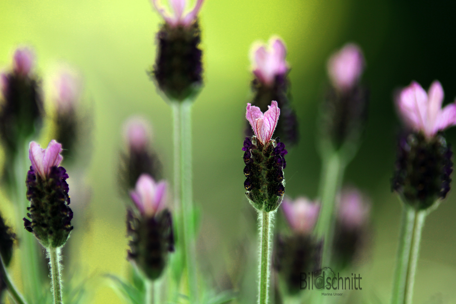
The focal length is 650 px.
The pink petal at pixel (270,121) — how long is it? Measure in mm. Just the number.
11

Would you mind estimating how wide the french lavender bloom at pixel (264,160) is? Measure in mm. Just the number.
11

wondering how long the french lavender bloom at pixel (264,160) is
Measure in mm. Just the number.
28

